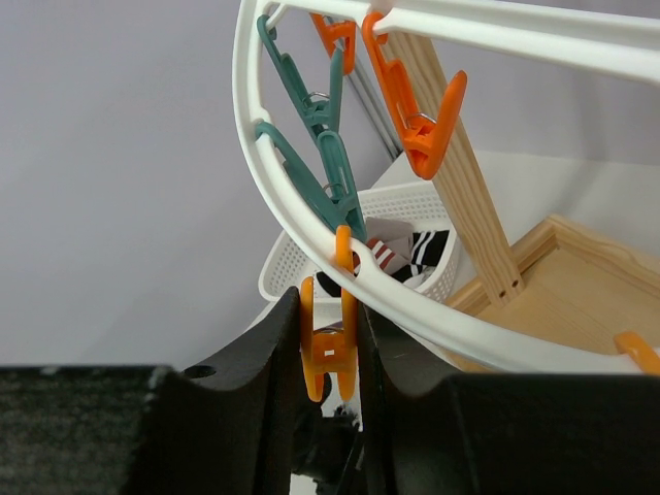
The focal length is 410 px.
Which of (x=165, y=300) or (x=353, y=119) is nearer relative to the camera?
(x=165, y=300)

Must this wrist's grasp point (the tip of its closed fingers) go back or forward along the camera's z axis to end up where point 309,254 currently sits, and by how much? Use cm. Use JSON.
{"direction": "back", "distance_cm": 2.4}

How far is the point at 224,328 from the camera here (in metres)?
0.845

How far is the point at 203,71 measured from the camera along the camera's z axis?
683 mm

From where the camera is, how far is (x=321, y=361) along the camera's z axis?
0.136 metres

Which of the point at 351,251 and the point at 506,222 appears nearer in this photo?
the point at 351,251

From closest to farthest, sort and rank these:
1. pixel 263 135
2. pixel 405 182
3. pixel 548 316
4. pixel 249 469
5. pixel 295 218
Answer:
pixel 249 469 < pixel 295 218 < pixel 263 135 < pixel 548 316 < pixel 405 182

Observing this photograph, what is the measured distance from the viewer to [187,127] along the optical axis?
27.28 inches

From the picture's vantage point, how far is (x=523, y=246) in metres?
0.542

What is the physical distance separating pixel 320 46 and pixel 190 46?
0.258 metres

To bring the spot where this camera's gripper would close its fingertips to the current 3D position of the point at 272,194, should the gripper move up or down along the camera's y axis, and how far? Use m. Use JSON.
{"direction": "up", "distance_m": 0.036}

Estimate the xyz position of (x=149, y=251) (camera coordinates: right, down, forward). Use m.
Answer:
(-0.329, 0.002, 0.712)

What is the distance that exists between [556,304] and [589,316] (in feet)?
0.130

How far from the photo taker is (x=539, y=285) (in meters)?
0.539

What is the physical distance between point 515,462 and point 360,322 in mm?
95

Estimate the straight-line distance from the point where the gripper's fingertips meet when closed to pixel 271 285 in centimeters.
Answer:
60.9

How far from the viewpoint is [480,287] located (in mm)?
535

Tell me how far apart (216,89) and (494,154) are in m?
0.524

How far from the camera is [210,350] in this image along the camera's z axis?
0.841 metres

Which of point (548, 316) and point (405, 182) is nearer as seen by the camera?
point (548, 316)

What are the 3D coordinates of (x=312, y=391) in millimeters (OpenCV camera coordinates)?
(-8, 52, 148)

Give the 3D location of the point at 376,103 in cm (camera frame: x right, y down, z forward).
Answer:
(9.3, -32.1, 88.0)

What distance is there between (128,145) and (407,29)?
627mm

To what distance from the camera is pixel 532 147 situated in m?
0.692

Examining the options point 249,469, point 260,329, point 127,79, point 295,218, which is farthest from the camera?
point 127,79

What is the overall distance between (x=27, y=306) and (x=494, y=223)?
0.697 m

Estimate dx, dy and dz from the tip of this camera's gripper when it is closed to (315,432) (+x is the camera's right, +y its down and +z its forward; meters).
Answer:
(-0.018, 0.163, 0.247)
